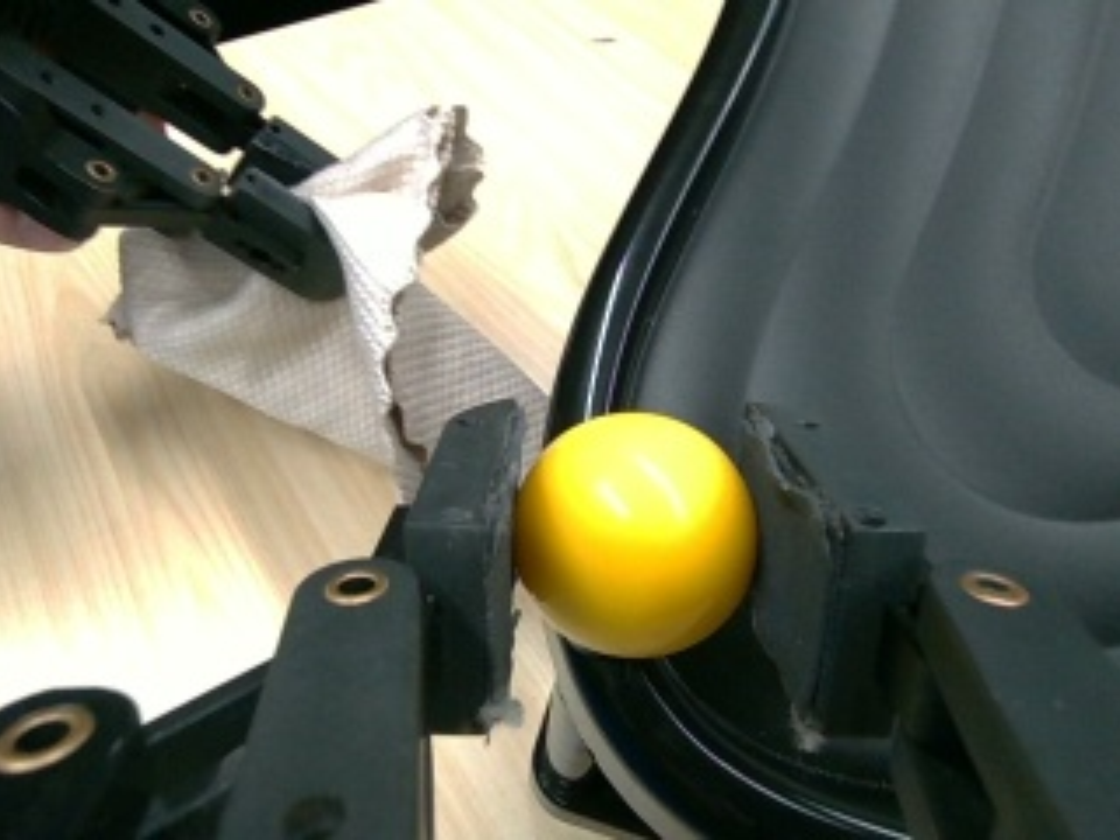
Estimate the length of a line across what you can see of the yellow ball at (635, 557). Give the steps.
Real size ≈ 3.0 cm
Opposite edges: (635, 414), (635, 656)
Size in pixels = 656 − 414 = 242 px
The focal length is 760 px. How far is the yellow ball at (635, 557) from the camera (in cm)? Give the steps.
Distance from the camera = focal length × real size ÷ size in pixels = 760 × 3.0 ÷ 242 = 9.4 cm
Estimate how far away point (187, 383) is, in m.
0.28
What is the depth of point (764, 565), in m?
0.09
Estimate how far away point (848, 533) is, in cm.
7.2
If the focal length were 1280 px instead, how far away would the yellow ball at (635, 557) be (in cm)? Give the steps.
Distance from the camera = focal length × real size ÷ size in pixels = 1280 × 3.0 ÷ 242 = 15.9 cm
